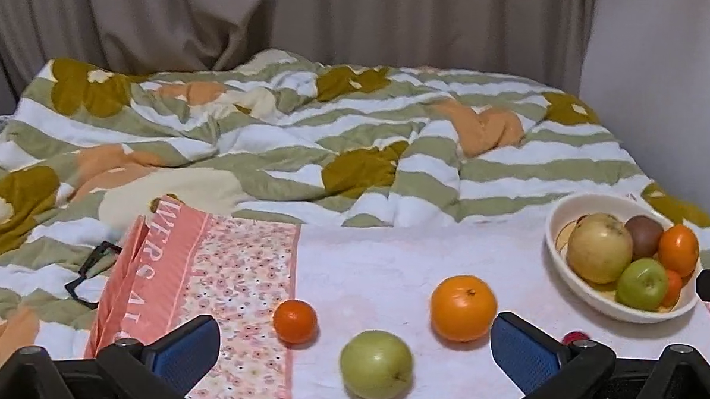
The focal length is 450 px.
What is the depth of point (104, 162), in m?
0.85
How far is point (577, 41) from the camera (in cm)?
131.3
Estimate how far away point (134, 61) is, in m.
1.27
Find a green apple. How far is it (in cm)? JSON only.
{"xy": [376, 364], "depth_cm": 30.5}
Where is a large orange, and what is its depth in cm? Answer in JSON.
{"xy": [462, 308], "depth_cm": 34.9}
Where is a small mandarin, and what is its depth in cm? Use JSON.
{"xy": [294, 321], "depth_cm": 35.6}
